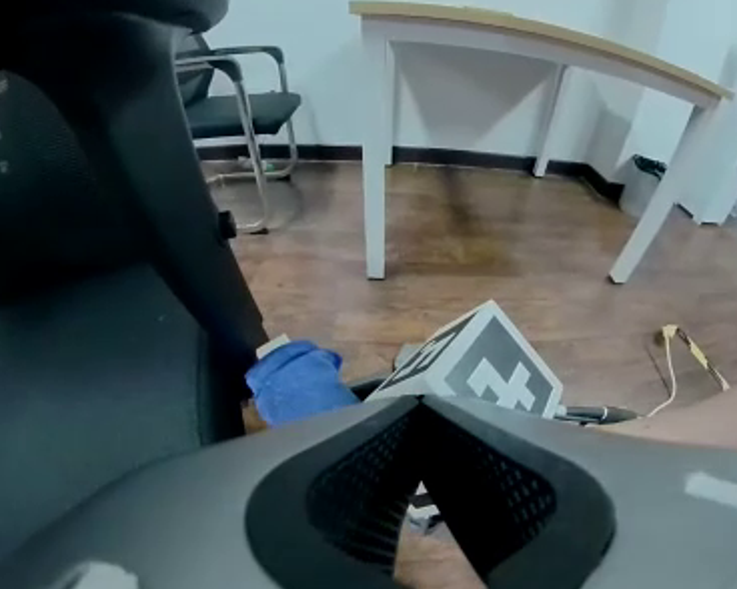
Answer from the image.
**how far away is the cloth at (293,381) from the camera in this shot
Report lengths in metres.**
0.227 m.

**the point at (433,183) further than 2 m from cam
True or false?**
False.

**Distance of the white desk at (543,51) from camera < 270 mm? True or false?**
False.

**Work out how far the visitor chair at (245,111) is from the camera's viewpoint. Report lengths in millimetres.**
787 mm.

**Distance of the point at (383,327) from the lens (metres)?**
0.842 m.

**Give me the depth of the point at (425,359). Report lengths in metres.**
0.134 m.

